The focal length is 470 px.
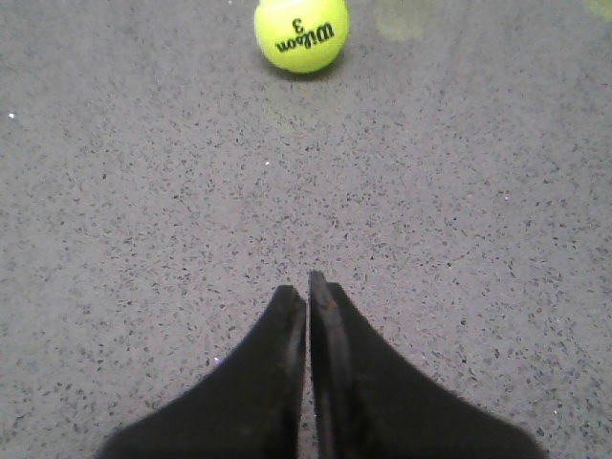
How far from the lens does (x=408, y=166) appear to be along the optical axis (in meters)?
0.298

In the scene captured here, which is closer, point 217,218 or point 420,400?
point 420,400

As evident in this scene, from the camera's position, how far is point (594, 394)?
0.687 feet

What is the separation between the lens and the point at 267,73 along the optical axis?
0.362m

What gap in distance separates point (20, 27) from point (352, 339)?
44.6 centimetres

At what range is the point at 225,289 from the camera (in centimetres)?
24.4

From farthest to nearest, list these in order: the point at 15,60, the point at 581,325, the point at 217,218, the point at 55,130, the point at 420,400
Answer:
the point at 15,60 > the point at 55,130 > the point at 217,218 > the point at 581,325 > the point at 420,400

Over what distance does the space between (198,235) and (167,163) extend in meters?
0.064

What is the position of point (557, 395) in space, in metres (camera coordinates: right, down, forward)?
(0.111, 0.083, 0.210)

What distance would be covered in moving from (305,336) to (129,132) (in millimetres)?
259

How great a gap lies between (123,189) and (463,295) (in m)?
0.205

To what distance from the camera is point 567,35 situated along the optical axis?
390mm

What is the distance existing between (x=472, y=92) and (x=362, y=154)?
0.106 m

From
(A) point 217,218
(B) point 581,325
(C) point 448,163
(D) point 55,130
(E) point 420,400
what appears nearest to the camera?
(E) point 420,400

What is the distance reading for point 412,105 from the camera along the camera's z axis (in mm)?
336

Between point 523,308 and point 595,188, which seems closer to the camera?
point 523,308

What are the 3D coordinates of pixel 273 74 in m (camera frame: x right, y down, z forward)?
(-0.026, -0.103, 0.361)

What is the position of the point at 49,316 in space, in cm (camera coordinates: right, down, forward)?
(-12.8, 5.4, 23.6)

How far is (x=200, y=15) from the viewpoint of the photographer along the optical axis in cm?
41.6

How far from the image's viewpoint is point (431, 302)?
239 mm

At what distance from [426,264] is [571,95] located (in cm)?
19.0

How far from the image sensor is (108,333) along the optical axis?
230mm

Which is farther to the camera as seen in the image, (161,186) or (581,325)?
(161,186)
